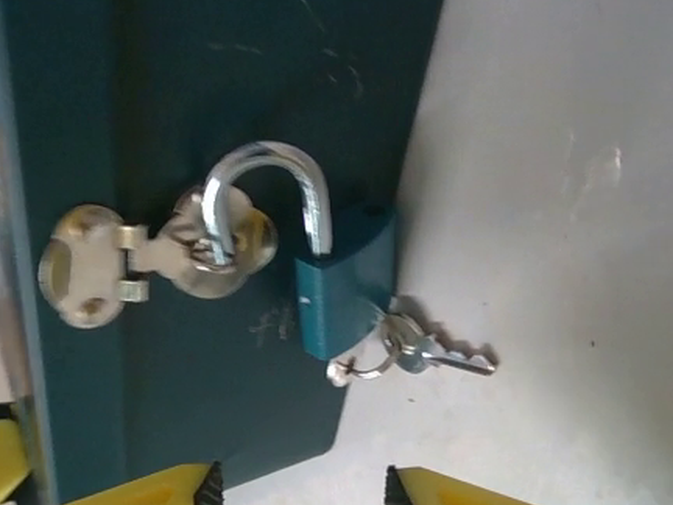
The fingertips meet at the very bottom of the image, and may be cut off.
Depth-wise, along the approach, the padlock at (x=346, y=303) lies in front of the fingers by 37 mm.
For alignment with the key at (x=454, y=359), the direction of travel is right.
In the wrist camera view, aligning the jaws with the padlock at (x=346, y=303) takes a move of 8 mm right and 13 mm up.
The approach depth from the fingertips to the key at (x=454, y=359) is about 33 mm.
